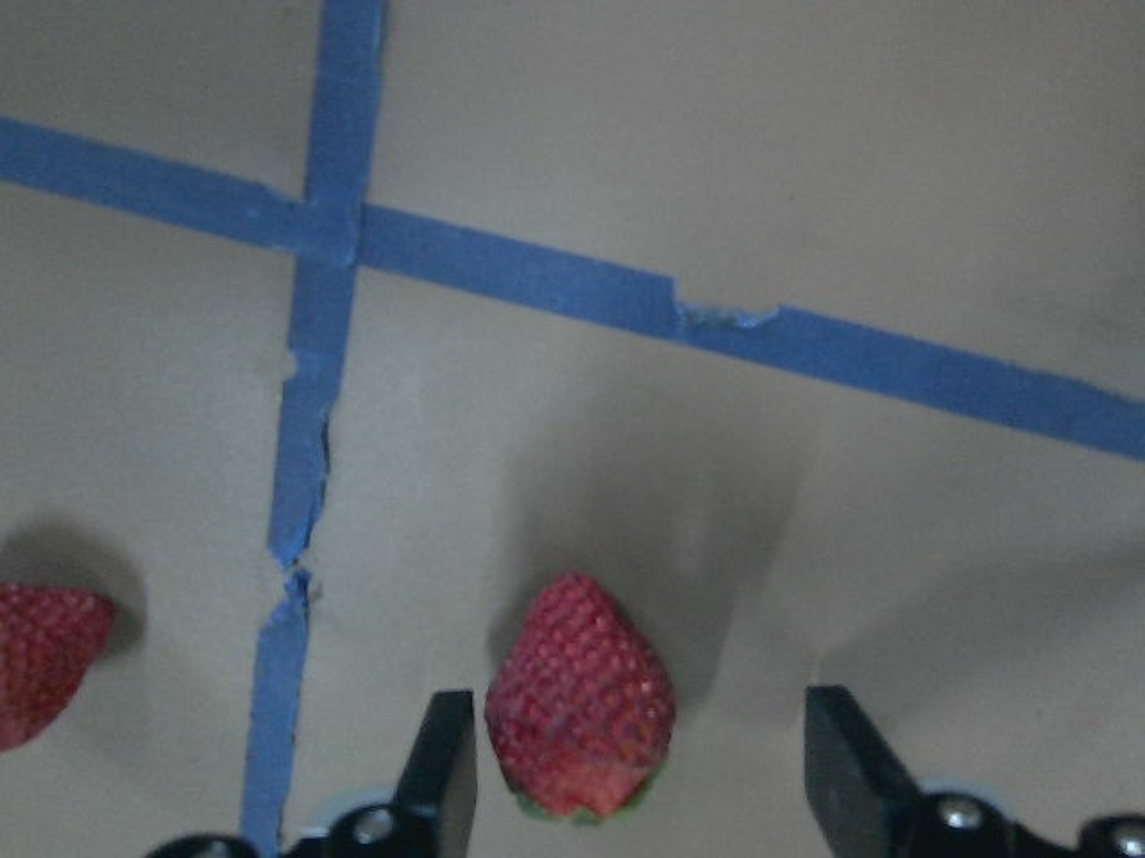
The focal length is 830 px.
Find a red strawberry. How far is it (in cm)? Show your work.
Position in the image: (578, 701)
Endpoints: (519, 793), (635, 629)
Size in the image = √((635 − 519)² + (793 − 629)²) = 201 px
True size ≈ 3.2 cm
Depth = focal length × true size / size in the image = 830 × 3.2 / 201 = 13.2 cm
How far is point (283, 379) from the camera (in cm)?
13.9
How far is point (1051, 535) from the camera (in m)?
0.135
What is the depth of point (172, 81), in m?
0.124
